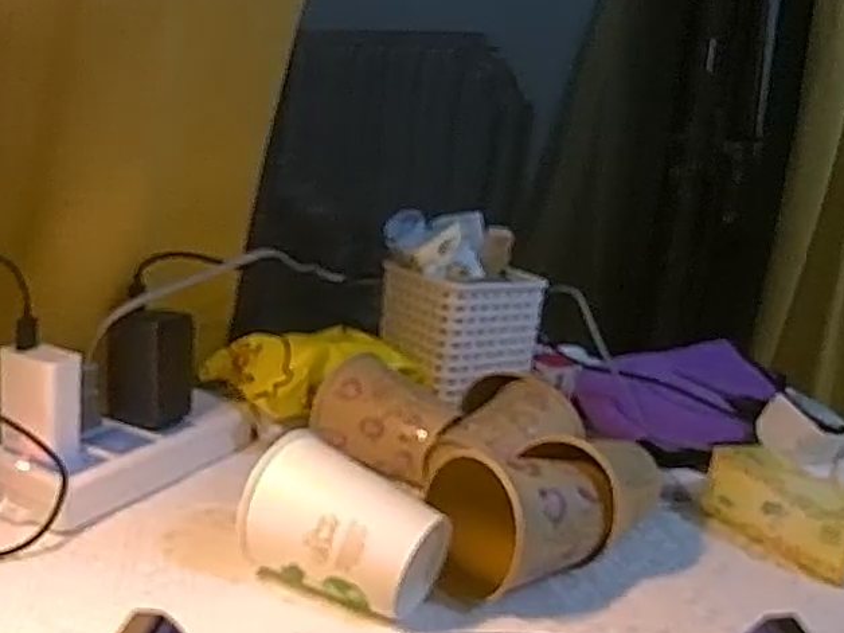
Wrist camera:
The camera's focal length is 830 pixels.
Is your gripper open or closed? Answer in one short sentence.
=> My gripper is open, with its two tips wide apart.
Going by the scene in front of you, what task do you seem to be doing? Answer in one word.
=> Tidying
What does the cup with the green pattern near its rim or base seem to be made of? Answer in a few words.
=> Paper or thin card
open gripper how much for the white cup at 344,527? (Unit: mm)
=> approx. 62 mm
